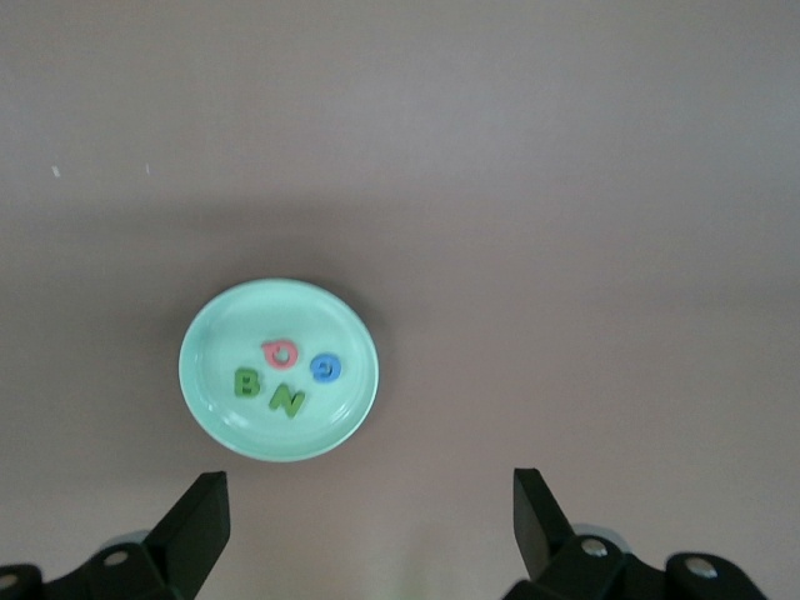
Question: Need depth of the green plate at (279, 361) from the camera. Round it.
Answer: 51 centimetres

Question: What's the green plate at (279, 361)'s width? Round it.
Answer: 20 centimetres

